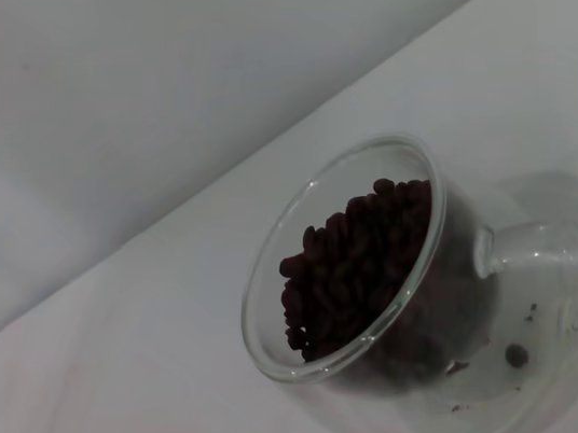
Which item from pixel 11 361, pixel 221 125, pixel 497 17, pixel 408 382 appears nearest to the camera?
pixel 408 382

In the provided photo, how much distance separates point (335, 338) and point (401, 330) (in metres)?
0.042

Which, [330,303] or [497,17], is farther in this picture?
[497,17]

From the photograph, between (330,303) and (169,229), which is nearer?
(330,303)

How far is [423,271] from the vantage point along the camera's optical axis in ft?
0.589

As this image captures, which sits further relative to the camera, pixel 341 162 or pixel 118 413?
pixel 118 413

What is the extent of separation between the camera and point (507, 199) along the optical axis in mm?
277

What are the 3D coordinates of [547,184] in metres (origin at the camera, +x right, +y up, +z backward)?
(0.104, 0.013, -0.266)

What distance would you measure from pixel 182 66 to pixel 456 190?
9.37 inches

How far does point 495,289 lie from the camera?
0.205 metres

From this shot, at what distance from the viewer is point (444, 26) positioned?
39.1 cm

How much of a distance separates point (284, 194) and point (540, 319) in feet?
0.736

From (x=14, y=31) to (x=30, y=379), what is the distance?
33.1 cm

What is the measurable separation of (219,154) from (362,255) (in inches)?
12.42

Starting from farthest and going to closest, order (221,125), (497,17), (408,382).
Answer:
(221,125), (497,17), (408,382)

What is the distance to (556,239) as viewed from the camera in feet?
0.572

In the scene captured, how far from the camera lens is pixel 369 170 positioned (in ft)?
0.777

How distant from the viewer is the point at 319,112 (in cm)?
45.2

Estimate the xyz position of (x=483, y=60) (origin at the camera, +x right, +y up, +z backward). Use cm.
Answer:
(10.1, 8.1, -34.3)

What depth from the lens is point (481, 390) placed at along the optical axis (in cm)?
22.8

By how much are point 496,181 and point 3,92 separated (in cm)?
37.1

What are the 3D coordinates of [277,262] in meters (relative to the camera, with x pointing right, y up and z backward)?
(-0.004, -0.017, -0.248)

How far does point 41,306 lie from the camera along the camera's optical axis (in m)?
0.710
